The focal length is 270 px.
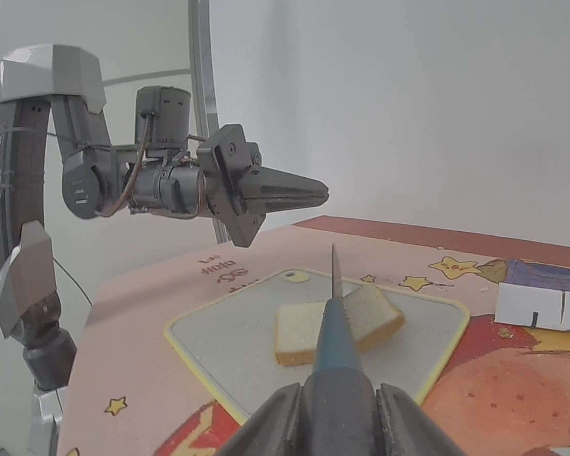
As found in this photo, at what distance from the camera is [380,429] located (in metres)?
0.06

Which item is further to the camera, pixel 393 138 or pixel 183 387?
pixel 393 138

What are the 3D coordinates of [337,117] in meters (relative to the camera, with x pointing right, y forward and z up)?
(0.127, 0.658, 0.285)

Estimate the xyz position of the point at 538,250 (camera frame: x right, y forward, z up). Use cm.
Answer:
(36.4, 27.9, -2.6)

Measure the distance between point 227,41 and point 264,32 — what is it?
1.317 feet

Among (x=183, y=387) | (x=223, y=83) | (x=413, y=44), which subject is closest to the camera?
(x=183, y=387)

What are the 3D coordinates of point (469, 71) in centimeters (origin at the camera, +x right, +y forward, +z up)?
(29.7, 35.3, 27.8)

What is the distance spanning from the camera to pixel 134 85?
21.73 inches

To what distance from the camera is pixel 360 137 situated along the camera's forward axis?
609 mm

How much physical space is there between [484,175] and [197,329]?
48.3 cm

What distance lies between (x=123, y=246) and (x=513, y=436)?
706 millimetres

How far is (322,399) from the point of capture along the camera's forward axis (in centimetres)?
7.3

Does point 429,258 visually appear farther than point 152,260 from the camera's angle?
No

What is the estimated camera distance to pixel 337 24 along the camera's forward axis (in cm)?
58.2

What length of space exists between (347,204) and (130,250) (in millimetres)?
545

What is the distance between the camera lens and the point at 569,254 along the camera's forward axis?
0.24m

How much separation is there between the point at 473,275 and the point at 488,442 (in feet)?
0.72

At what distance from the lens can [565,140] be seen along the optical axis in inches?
9.73

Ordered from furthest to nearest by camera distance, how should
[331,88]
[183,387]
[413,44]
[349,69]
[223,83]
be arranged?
[223,83] → [331,88] → [349,69] → [413,44] → [183,387]

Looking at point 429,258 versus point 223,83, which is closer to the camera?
point 429,258

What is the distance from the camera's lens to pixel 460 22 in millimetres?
338

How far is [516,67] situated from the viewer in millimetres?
283

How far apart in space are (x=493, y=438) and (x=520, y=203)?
1.292ft
